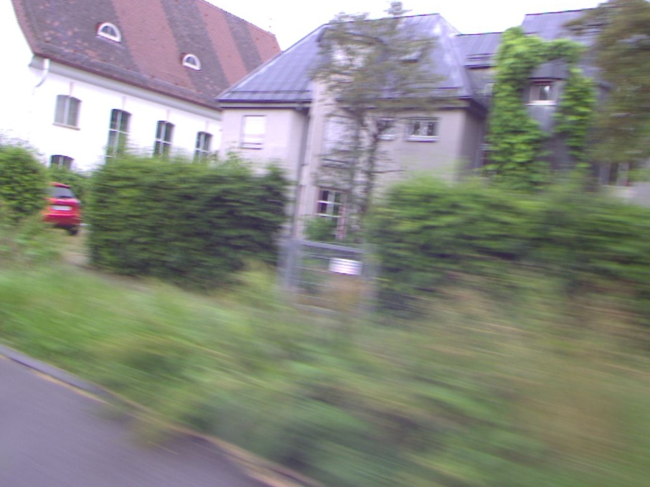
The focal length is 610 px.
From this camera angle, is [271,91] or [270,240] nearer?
[270,240]

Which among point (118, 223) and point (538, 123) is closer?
point (118, 223)

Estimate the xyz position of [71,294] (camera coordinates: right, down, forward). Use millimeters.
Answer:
(-2900, 560, 7212)

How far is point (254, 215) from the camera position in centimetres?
985

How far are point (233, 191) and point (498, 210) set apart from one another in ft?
14.5

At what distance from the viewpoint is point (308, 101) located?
22.5 m

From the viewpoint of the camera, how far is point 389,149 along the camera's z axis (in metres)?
20.7

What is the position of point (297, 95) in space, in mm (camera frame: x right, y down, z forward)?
(-999, -5340, 22996)

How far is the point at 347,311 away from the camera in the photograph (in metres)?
4.85

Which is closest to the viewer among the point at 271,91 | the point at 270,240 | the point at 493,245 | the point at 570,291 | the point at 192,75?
the point at 570,291

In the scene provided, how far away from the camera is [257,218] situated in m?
9.90

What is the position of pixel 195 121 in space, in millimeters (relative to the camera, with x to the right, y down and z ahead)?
(-6809, -6237, 32815)

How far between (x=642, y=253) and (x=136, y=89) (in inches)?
1066

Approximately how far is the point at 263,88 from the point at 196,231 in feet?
49.7

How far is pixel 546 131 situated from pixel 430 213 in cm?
1068

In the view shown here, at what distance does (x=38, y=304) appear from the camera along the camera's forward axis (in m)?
6.77

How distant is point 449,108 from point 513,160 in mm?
3265

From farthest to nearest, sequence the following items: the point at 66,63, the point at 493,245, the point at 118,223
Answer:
the point at 66,63 → the point at 118,223 → the point at 493,245

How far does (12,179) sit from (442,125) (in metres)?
12.3

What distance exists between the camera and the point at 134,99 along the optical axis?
29737mm

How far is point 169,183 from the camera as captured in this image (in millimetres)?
10765

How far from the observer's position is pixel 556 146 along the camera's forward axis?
664 inches

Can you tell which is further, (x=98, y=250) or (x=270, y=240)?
(x=98, y=250)
